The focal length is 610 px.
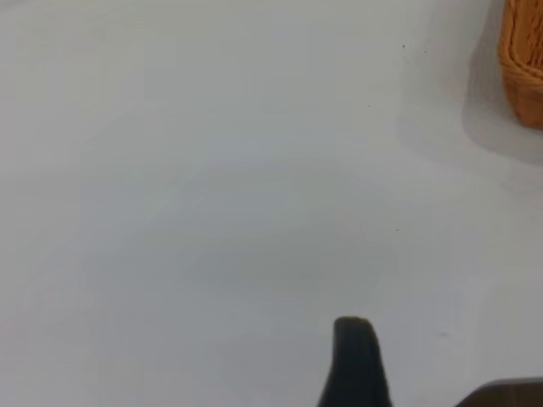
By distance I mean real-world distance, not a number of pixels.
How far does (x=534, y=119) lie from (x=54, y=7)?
49.7cm

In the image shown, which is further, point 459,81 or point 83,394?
point 459,81

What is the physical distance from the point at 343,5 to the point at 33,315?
42.6cm

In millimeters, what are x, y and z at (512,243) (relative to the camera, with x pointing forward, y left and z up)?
(505, -199, -33)

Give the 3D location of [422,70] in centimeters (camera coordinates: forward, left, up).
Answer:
(59.7, -14.7, 13.0)

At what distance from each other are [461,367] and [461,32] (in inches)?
13.28

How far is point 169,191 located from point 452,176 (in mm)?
251

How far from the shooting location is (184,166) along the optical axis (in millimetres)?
561

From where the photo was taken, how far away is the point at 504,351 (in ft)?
1.517

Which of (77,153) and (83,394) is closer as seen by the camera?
(83,394)

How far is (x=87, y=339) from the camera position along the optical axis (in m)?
0.488

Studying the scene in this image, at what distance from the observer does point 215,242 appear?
0.522 metres

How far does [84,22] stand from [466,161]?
1.361 feet

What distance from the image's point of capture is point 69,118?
0.595 m

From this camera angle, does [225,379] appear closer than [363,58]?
Yes

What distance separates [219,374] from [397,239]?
0.183m

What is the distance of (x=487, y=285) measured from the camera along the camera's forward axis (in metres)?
0.488

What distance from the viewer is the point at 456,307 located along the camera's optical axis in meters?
0.481

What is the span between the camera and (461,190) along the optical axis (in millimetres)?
531

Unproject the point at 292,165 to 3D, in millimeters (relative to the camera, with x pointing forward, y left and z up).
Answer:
(554, -19, 34)

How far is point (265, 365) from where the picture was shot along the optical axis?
0.469 metres
